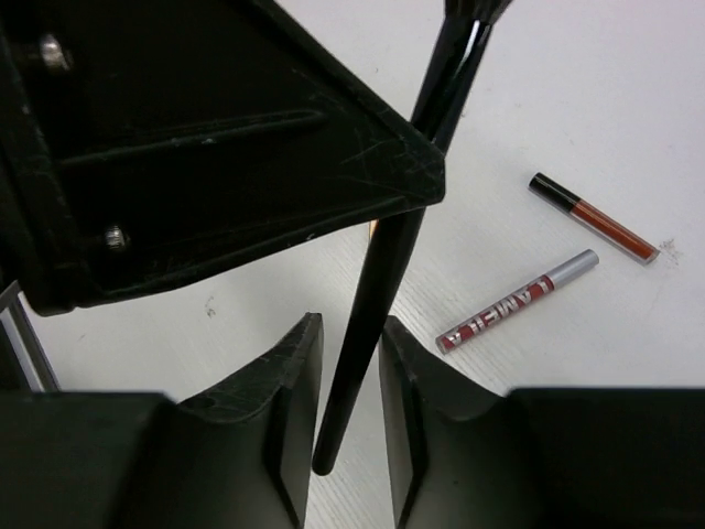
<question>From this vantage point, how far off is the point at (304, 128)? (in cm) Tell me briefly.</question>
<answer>I'd say 8.6 centimetres.</answer>
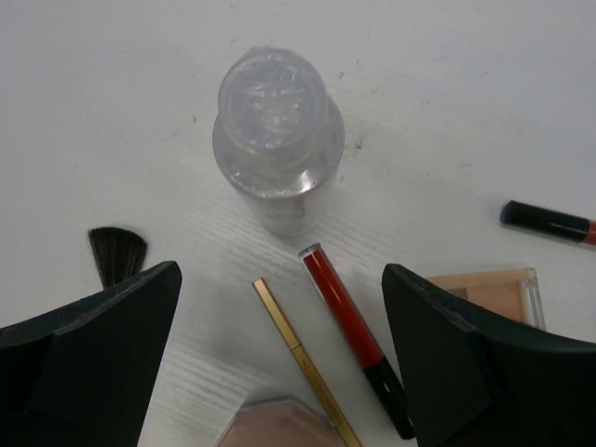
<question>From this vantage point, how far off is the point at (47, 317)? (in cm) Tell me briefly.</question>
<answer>I'd say 8.8 centimetres.</answer>
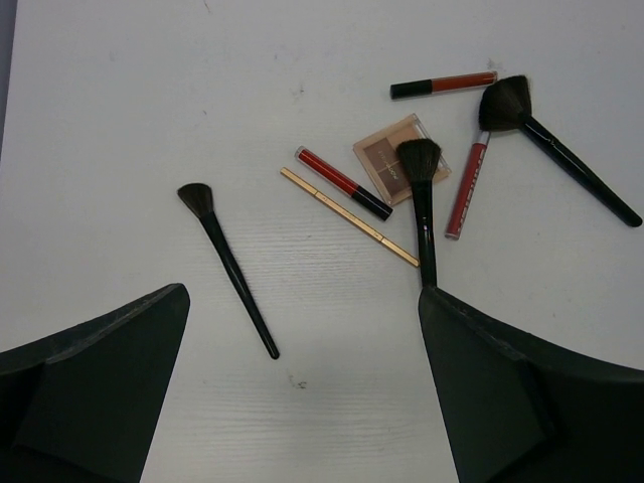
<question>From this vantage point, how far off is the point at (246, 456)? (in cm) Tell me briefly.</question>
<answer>I'd say 32.8 centimetres.</answer>
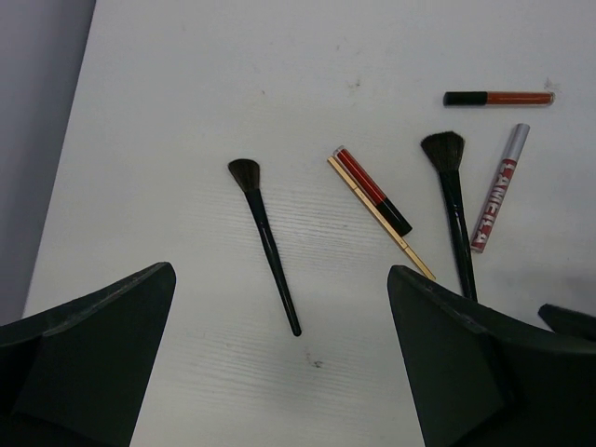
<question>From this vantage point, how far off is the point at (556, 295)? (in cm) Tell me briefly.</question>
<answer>I'd say 33.2 centimetres.</answer>
